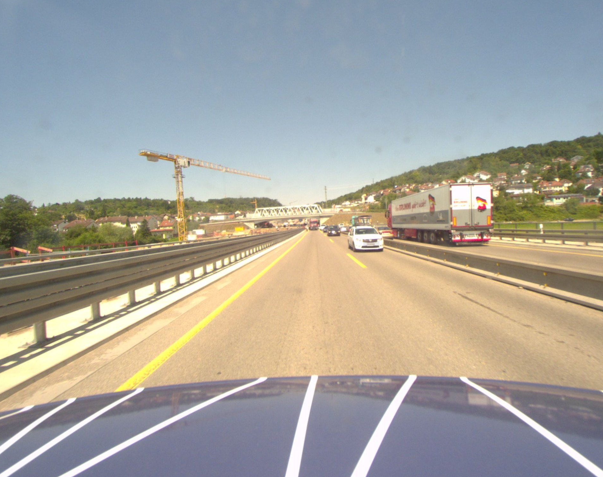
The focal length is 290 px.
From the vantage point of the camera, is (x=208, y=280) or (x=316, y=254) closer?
(x=208, y=280)

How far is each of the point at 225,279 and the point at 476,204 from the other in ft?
48.8

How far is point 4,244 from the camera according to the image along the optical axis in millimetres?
67204

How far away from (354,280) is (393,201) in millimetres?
22945

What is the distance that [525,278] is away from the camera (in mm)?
6137

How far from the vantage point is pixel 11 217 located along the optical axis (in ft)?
232

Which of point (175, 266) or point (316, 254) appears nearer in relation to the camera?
point (175, 266)

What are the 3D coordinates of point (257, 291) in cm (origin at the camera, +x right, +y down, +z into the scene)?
(-114, 142, 798)

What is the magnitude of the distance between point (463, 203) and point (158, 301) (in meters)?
16.6

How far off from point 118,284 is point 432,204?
19306 mm

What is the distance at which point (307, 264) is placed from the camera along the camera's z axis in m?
13.2

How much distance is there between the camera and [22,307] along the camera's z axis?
3.71 m

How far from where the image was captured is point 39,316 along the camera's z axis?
154 inches

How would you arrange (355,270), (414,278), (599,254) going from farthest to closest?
1. (599,254)
2. (355,270)
3. (414,278)

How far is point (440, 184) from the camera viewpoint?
18.1m

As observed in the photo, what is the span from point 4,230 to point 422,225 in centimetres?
8789

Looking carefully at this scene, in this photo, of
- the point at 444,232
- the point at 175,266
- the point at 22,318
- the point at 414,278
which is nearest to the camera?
the point at 22,318

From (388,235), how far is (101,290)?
22442 mm

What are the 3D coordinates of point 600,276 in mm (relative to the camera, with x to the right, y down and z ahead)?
(8470, 1061, 7800)

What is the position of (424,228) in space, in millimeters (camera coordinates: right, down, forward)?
(9257, -718, 21142)

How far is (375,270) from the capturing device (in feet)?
34.5

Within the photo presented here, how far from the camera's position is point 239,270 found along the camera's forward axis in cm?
1169

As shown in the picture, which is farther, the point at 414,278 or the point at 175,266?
the point at 414,278
